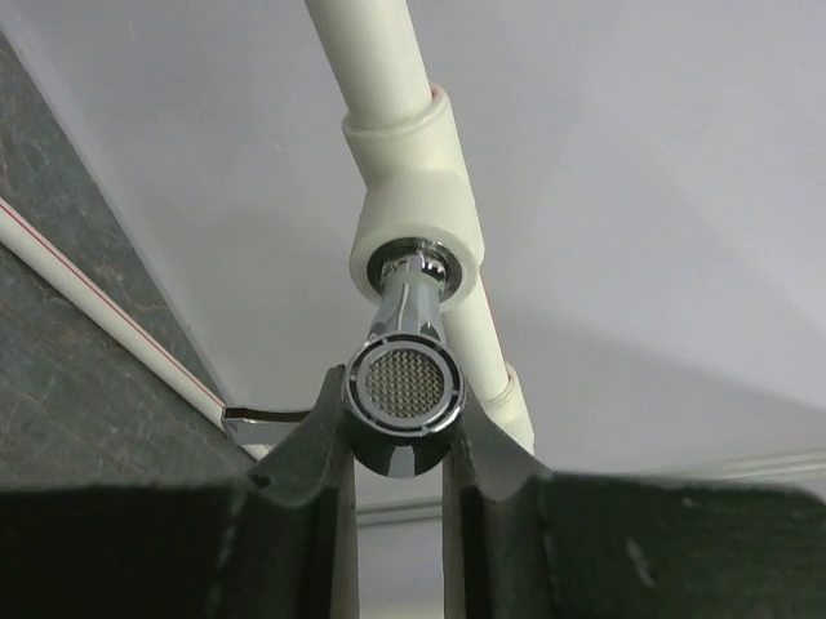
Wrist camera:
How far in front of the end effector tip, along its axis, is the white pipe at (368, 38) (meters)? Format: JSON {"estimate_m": 0.052}
